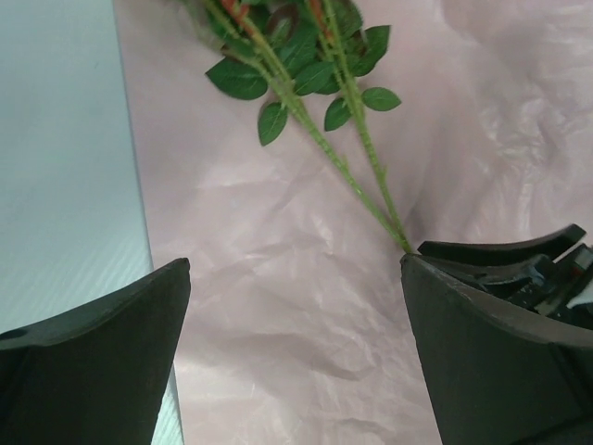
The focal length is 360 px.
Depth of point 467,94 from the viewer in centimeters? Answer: 36.1
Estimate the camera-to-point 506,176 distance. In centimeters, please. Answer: 39.4
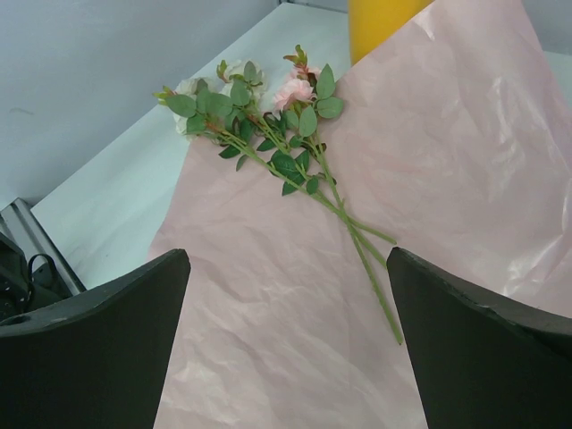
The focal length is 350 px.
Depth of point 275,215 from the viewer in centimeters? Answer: 47.7
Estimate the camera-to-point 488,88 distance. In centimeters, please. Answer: 37.4
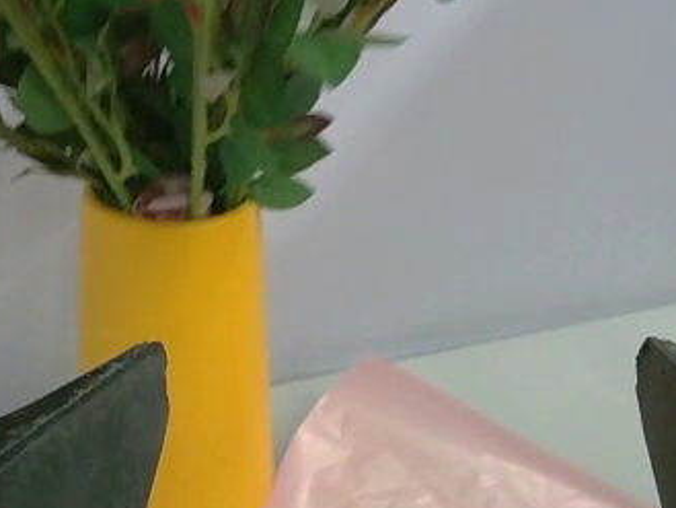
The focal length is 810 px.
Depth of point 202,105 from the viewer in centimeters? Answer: 32.7
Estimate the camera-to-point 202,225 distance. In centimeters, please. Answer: 38.9
